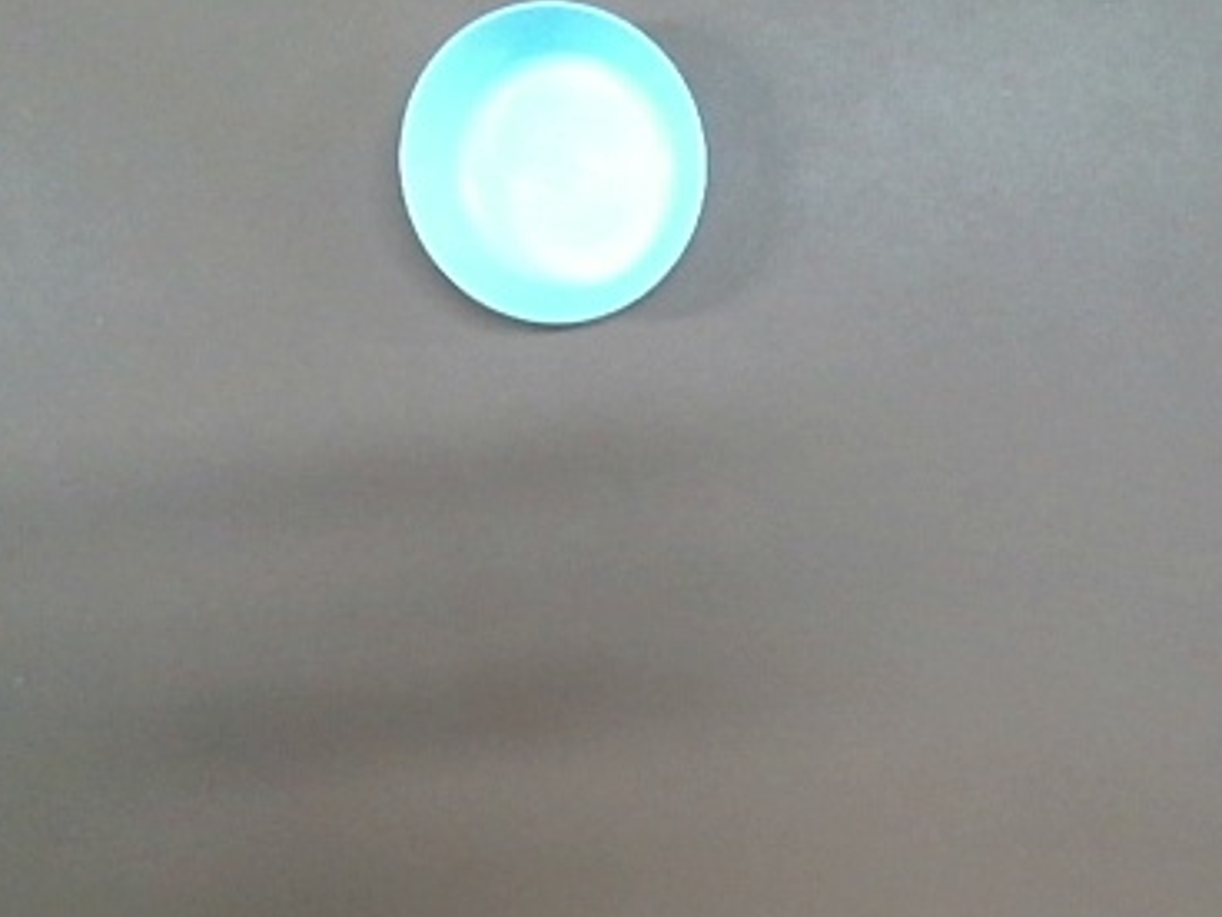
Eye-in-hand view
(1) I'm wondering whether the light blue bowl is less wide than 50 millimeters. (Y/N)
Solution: N
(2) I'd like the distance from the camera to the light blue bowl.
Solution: Approximately 534 millimeters.
